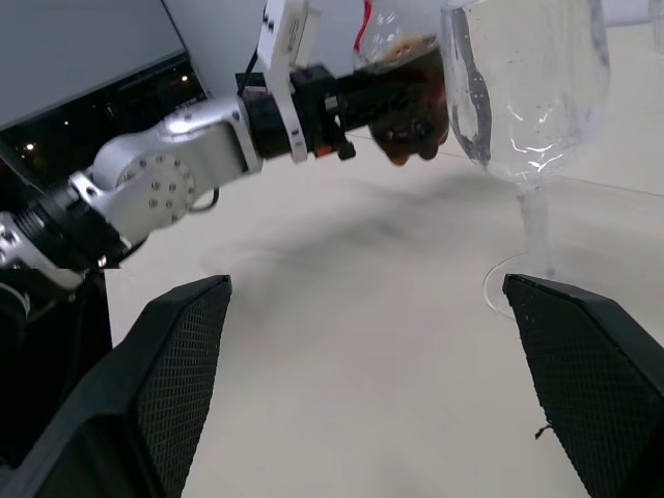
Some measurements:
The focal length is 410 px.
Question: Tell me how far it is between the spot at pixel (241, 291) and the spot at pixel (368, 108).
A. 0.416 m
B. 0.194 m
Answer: B. 0.194 m

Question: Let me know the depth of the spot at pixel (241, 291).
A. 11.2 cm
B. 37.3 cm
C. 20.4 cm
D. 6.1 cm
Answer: B. 37.3 cm

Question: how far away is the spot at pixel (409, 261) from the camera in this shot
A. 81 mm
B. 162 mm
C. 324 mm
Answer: C. 324 mm

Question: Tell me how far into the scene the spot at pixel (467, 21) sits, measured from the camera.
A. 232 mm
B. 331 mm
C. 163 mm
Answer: C. 163 mm

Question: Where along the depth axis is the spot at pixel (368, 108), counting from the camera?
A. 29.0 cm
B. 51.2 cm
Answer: A. 29.0 cm

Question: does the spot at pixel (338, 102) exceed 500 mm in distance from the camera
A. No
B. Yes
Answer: A. No

